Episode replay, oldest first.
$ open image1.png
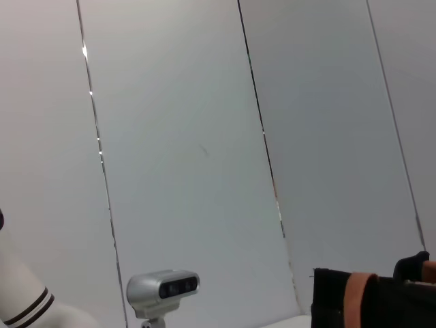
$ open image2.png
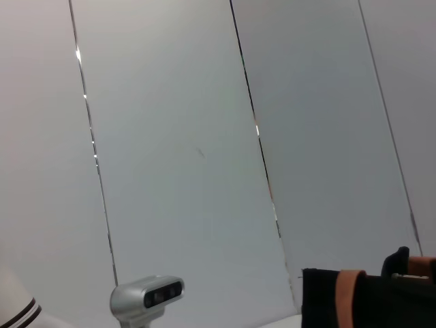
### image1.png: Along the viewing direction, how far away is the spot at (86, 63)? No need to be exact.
89 centimetres

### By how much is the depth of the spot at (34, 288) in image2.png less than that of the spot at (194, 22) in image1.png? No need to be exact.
17 centimetres

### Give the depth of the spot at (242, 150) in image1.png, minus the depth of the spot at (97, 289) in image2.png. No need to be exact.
14 centimetres

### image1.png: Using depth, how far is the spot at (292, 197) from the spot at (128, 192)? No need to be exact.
37 centimetres

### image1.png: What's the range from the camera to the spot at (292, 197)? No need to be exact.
95 centimetres

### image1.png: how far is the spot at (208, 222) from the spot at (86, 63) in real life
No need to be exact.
43 centimetres

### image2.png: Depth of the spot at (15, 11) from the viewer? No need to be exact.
84 centimetres

